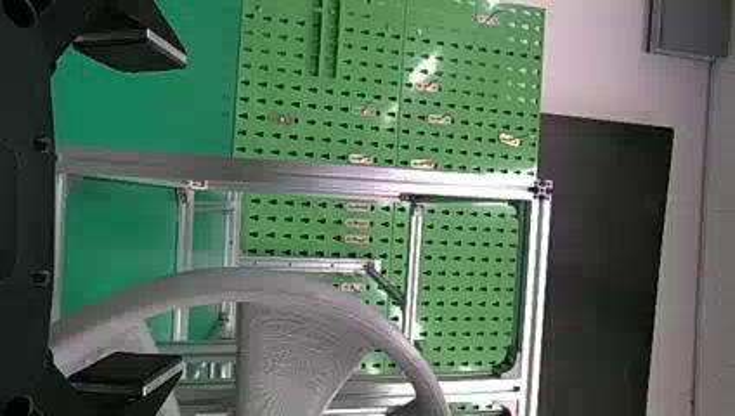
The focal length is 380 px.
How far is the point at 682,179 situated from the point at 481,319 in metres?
1.084

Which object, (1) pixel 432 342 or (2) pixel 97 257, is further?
(1) pixel 432 342

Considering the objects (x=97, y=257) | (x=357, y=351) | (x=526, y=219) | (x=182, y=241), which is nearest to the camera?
(x=357, y=351)

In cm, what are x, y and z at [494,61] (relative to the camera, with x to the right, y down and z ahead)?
(43.2, -50.2, 125.3)

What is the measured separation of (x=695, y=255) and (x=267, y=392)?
195.6 cm

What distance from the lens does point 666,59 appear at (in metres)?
1.528

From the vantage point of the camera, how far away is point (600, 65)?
1.465m

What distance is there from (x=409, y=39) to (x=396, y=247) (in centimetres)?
66.9

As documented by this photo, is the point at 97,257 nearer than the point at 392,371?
Yes

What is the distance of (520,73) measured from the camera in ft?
4.172

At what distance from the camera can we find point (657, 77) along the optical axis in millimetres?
1519

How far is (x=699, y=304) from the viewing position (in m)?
1.558

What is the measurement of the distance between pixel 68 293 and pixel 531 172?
4.185 ft

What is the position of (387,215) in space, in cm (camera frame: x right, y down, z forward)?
(6.6, 1.6, 119.0)

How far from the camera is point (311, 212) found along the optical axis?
45.14 inches

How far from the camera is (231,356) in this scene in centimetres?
45.5

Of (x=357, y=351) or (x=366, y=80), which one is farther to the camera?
(x=366, y=80)

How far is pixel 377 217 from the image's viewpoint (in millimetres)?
1184

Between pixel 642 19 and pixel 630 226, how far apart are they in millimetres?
843

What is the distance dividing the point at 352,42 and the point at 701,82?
59.20 inches

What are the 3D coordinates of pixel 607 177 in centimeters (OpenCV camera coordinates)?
(92.0, -12.6, 141.8)

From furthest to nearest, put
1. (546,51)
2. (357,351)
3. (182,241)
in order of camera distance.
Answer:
(546,51)
(182,241)
(357,351)

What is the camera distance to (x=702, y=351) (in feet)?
5.041
